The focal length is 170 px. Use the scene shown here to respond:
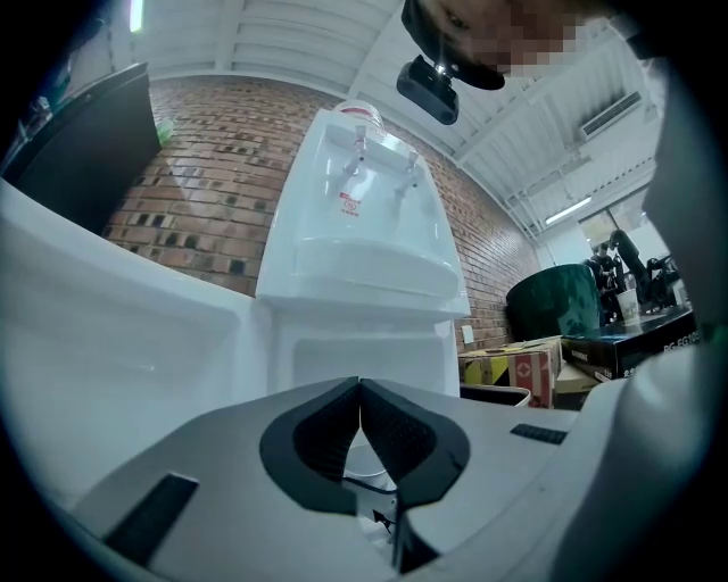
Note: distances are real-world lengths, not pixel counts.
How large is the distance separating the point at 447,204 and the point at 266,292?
55.61 inches

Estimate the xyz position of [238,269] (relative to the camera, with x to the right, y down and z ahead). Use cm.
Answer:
(-36.2, -4.9, 42.4)

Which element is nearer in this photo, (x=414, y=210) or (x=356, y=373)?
(x=356, y=373)

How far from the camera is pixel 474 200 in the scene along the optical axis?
63.05 inches

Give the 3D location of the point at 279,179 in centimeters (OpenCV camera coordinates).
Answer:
(-34.0, -42.7, 57.0)

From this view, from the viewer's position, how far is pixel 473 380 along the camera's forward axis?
0.425 meters

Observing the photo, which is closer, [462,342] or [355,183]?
[355,183]

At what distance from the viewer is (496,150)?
1.808 meters

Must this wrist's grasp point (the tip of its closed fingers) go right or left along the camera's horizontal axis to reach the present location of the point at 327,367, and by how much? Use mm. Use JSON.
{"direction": "left", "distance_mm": 49}

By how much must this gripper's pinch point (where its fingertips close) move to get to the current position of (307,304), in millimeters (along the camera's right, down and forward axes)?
(-60, -38, 40)

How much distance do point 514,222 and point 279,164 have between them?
403.5cm

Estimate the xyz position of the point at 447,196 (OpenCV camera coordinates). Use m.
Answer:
(0.668, -0.745, 1.231)

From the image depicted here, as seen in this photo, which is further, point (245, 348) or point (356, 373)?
point (356, 373)

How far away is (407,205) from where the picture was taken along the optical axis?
0.312 m

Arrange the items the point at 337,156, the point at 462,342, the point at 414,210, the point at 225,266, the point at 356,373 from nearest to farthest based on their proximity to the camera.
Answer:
the point at 356,373
the point at 337,156
the point at 414,210
the point at 225,266
the point at 462,342

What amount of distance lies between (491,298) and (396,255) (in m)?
1.249

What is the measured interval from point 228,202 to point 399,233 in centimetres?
58.3

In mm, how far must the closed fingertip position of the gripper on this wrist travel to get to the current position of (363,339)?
88

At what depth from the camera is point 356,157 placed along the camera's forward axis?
24.2cm

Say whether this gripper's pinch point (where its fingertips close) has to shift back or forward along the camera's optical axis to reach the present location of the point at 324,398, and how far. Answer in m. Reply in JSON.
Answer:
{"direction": "back", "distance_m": 0.034}

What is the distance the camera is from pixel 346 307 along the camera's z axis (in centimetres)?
16.3

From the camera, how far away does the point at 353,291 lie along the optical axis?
0.159 meters

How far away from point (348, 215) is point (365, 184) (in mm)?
92

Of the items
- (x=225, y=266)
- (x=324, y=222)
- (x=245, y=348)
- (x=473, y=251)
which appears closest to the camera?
(x=245, y=348)

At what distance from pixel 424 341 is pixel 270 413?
0.226m

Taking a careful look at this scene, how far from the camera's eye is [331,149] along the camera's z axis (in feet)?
0.852

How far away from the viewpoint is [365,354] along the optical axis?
0.195 meters
